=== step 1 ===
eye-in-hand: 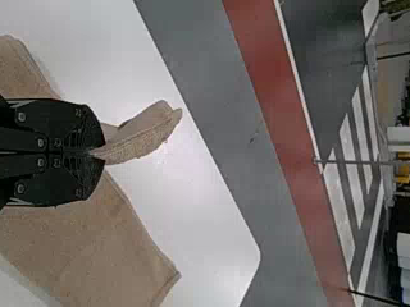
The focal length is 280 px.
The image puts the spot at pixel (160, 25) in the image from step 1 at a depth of 5.1 feet.
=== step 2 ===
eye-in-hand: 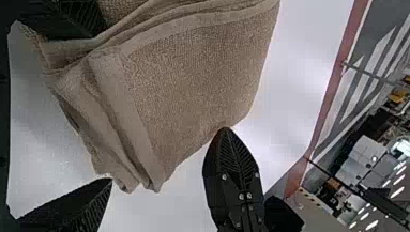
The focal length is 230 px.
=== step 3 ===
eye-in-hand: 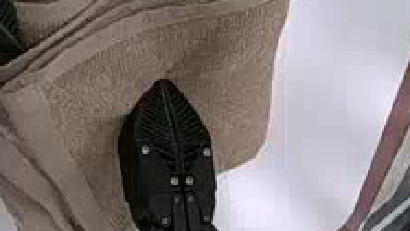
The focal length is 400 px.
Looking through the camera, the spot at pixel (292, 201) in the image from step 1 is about 9.8 feet away.
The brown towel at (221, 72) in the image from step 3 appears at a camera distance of 0.8 feet.
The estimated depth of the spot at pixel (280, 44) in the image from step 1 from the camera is 8.9 feet.
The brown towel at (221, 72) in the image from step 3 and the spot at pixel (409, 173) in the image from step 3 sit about 18.0 feet from each other.
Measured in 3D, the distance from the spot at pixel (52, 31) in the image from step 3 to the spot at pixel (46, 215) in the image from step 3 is 0.4 feet.
